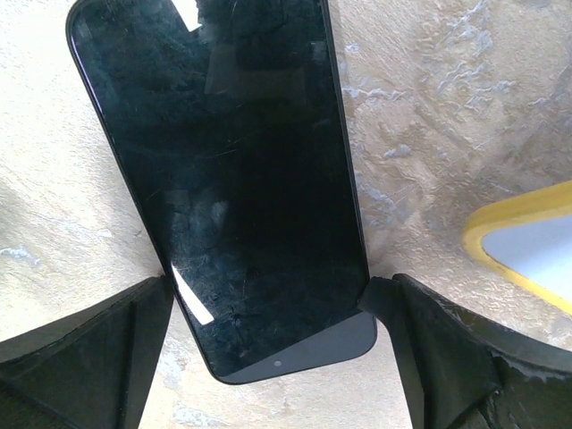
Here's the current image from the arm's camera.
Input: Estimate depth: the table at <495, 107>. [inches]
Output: ~4.8 inches.
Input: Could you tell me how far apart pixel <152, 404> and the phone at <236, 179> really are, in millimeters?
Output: ~124 millimeters.
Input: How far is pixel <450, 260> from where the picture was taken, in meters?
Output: ~0.148 meters.
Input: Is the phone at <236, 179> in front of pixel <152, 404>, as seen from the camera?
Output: Yes.
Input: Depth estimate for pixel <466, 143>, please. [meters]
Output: ~0.127 meters.
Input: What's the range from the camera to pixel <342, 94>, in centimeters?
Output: ~12.0 centimeters.
